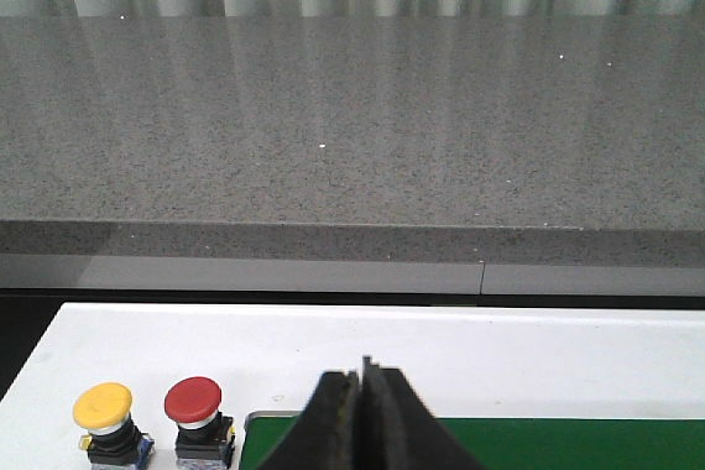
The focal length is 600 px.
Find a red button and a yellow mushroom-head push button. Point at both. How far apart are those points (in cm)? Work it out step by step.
Red button: pixel (192, 401), depth ≈ 41.6 cm
Yellow mushroom-head push button: pixel (118, 448), depth ≈ 42.8 cm
Gap across the image ≈ 6.5 cm
Depth gap = 42.8 - 41.6 = 1.2 cm
Straight-line distance = √(gap across the image² + depth gap²) = √(6.5² + 1.2²) = 6.6 cm
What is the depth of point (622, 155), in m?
0.625
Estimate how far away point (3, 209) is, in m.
0.567
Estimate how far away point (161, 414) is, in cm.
49.9
